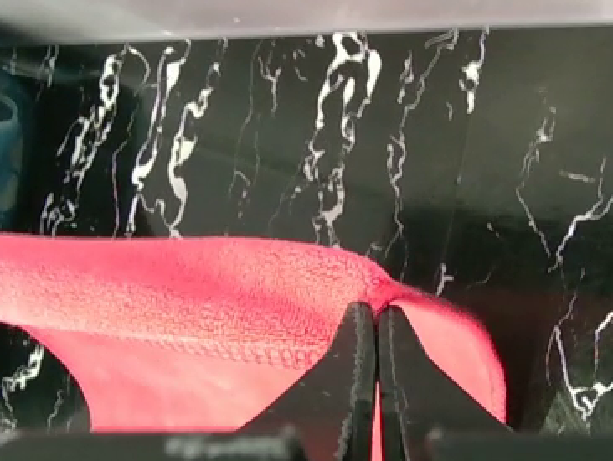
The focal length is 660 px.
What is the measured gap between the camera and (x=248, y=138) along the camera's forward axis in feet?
1.41

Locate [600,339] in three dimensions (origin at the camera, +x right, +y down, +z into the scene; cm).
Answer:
(12.9, 4.8, 27.4)

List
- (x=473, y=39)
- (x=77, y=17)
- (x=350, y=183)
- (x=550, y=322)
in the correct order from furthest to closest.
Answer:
(x=77, y=17), (x=350, y=183), (x=473, y=39), (x=550, y=322)

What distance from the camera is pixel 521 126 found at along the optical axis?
311 millimetres

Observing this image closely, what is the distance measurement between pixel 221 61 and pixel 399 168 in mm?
170

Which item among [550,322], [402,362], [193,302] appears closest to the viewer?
[402,362]

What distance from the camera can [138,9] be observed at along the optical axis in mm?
439

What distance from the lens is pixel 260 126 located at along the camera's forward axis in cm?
42.5

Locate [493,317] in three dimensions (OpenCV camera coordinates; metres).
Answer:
(0.090, 0.042, 0.308)

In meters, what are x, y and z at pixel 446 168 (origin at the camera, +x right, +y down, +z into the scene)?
(0.073, -0.032, 0.335)

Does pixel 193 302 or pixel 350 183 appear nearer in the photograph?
pixel 193 302

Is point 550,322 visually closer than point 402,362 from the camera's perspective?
No

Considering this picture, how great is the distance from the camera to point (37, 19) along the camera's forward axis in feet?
1.71

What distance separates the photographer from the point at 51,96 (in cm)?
59.0

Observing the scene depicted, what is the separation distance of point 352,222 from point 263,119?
0.10m

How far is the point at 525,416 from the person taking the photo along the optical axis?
0.29m

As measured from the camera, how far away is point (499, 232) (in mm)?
311

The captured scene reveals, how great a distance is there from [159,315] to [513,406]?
0.600ft

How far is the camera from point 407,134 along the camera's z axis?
0.35 metres

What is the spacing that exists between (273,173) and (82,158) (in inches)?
8.22

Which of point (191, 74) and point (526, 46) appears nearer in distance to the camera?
point (526, 46)

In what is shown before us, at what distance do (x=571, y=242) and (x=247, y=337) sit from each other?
0.18m

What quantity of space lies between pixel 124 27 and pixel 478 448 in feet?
1.67
